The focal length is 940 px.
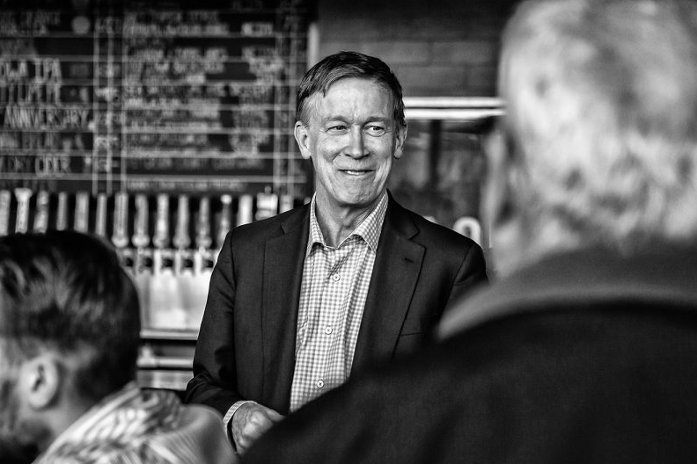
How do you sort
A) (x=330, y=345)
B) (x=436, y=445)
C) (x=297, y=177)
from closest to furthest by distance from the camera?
(x=436, y=445) < (x=330, y=345) < (x=297, y=177)

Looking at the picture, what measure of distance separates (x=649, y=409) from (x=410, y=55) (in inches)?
151

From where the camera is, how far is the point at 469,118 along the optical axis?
14.3 ft

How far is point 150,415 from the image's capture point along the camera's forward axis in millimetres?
1233

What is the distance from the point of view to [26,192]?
432 centimetres

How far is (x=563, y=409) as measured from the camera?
0.69m

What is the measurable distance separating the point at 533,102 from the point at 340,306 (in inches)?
50.8

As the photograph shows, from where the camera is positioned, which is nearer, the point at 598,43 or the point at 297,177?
the point at 598,43

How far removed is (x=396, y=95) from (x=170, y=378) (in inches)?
95.5

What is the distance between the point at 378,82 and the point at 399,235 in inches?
13.7

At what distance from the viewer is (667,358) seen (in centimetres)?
68

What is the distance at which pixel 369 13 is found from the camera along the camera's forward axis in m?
4.43

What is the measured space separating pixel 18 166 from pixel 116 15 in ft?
2.82

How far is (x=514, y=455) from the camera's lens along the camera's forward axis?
690 millimetres

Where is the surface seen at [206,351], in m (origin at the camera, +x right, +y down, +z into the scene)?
(-0.31, 0.26, 2.06)

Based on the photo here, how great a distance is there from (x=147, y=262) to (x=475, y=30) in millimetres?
1859

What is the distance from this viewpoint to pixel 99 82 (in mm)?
4440

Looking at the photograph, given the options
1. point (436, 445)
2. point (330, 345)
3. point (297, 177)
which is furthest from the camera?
point (297, 177)

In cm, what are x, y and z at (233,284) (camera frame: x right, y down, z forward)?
(-26, 12, 212)

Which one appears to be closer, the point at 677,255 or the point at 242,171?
the point at 677,255

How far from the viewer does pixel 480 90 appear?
440 cm

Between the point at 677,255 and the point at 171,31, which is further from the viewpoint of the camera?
the point at 171,31

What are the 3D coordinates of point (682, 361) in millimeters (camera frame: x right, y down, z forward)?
(242, 94, 683)
